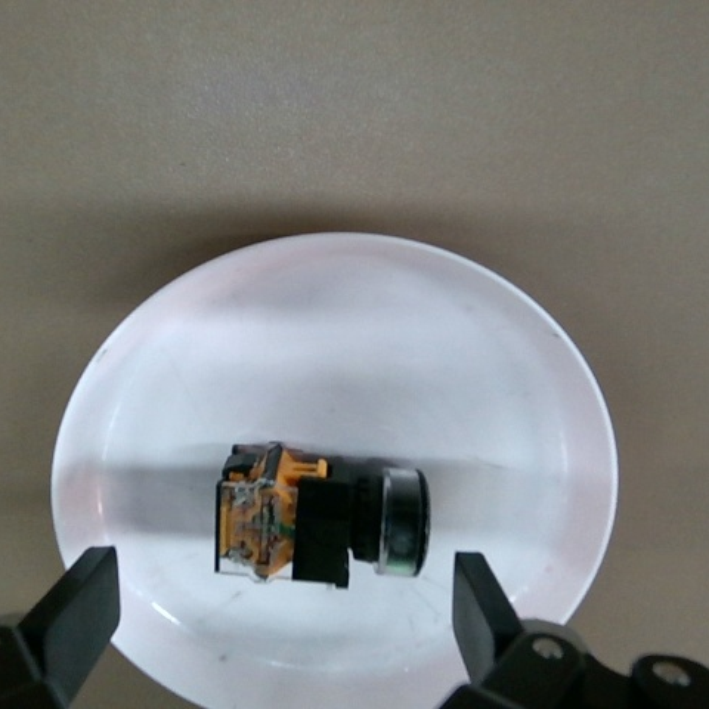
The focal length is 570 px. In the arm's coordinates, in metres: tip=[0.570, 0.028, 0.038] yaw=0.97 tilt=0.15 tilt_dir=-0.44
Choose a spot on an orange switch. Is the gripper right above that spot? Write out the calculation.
Orange switch: pixel (316, 516)
Where the gripper would land: (292, 537)
Gap right in the picture: about 0.008 m
Gap up in the picture: about 0.006 m
Picture right, in the arm's axes = (cos(yaw), sin(yaw)) = (cos(0.97), sin(0.97)) = (0.565, 0.825)
Picture up, in the arm's axes = (-sin(yaw), cos(yaw)) = (-0.825, 0.565)
Move = gap right * picture right + gap up * picture up = 0.008 * (0.565, 0.825) + 0.006 * (-0.825, 0.565) = (0.000, 0.010) m
Goal = tip + move = (0.570, 0.028) + (0.000, 0.010) = (0.570, 0.038) m
Distance to move = sqrt(0.000^2 + 0.010^2) = 0.010 m
Lined up (within 0.02 m)? 0.010 < 0.02, so yes
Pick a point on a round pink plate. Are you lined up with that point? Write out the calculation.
Round pink plate: pixel (341, 340)
Where the gripper would land: (292, 537)
Gap right in the picture: about 0.017 m
Gap up in the picture: about 0.057 m
Picture right, in the arm's axes = (cos(yaw), sin(yaw)) = (cos(0.97), sin(0.97)) = (0.565, 0.825)
Picture up, in the arm's axes = (-sin(yaw), cos(yaw)) = (-0.825, 0.565)
Move = gap right * picture right + gap up * picture up = 0.017 * (0.565, 0.825) + 0.057 * (-0.825, 0.565) = (-0.037, 0.046) m
Goal = tip + move = (0.570, 0.028) + (-0.037, 0.046) = (0.533, 0.074) m
Distance to move = sqrt((-0.037)^2 + 0.046^2) = 0.059 m
Lined up (within 0.02 m)? 0.059 >= 0.02, so no
